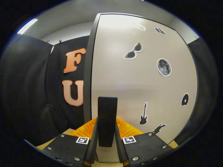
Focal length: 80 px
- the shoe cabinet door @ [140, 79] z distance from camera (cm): 12.8
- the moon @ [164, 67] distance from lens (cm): 12.7
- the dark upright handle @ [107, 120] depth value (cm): 9.9
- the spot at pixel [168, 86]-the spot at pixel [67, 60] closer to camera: spot at pixel [168, 86]
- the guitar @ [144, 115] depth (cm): 12.1
